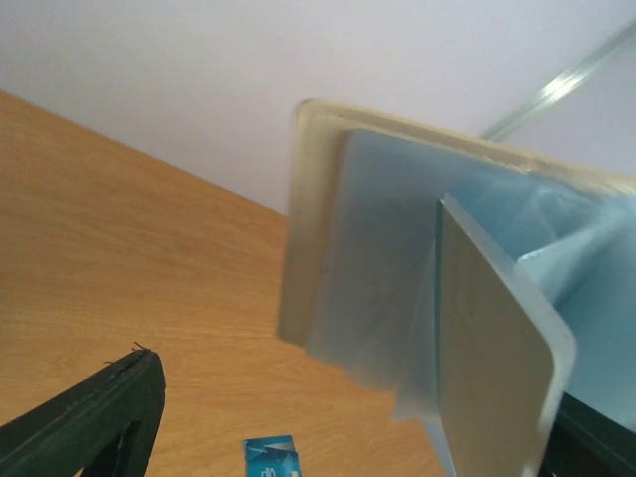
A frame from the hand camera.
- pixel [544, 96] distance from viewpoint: 828 mm
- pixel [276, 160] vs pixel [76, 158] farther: Pixel [276, 160]
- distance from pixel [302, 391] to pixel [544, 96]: 778 mm
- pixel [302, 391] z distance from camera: 569 mm
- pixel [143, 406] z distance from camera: 92 mm
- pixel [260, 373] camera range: 527 mm
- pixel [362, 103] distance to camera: 700 mm
